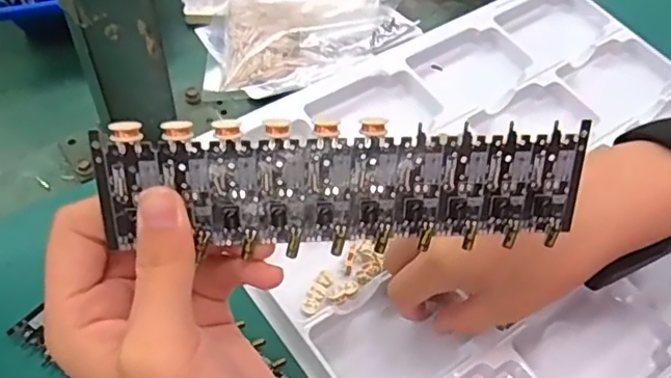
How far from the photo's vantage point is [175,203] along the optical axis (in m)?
0.19

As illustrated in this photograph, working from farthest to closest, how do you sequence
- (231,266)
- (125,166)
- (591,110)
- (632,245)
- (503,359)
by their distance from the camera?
(591,110)
(503,359)
(632,245)
(231,266)
(125,166)

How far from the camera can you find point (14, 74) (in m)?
0.44

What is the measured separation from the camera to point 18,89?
0.43m

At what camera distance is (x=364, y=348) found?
331mm

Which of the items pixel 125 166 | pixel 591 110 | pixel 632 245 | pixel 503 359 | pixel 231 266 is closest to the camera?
pixel 125 166

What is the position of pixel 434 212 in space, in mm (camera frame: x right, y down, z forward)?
(35, 9, 213)

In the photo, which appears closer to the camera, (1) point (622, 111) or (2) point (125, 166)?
(2) point (125, 166)

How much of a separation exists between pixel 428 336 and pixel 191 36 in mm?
299

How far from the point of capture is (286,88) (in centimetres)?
43.2

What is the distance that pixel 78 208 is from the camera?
0.654 ft

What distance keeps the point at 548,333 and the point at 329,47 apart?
0.834 feet

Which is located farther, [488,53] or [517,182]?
[488,53]

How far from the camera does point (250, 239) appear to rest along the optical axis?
8.14 inches

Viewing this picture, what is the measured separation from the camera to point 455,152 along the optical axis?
0.677 feet

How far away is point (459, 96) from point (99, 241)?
29.7 centimetres

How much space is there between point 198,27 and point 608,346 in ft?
1.22

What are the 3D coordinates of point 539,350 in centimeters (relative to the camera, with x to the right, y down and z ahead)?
(11.5, 9.1, 33.2)

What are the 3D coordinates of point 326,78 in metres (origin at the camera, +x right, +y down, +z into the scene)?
(-0.006, -0.076, 0.430)

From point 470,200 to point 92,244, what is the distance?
130 mm

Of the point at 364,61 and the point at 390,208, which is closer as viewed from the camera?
the point at 390,208

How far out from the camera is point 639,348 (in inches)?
13.42

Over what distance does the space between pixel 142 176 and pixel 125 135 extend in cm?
1.5
